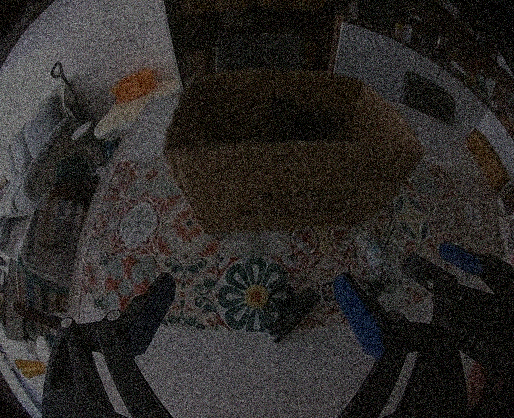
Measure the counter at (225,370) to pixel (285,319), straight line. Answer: 10cm
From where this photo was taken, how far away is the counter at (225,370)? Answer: 18cm
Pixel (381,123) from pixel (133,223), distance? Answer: 38cm
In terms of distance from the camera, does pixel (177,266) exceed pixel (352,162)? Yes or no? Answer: Yes
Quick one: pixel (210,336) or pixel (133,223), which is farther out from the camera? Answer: Pixel (133,223)
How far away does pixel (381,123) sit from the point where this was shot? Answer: 19cm
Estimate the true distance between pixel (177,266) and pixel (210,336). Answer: 10cm
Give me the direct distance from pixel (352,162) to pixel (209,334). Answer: 23cm
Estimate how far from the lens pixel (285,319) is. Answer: 18cm
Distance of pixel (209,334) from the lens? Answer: 20cm
